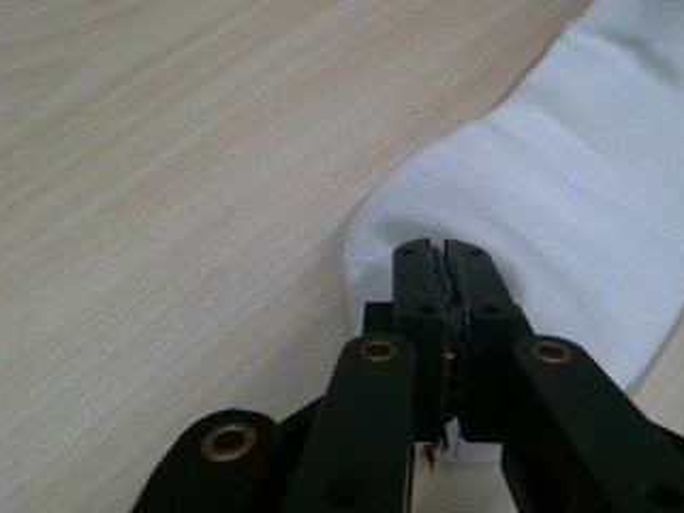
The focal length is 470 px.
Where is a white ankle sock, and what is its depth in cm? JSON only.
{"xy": [603, 180], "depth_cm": 14.0}
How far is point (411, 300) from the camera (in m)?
0.081
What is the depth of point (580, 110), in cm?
15.3
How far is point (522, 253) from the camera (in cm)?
11.5
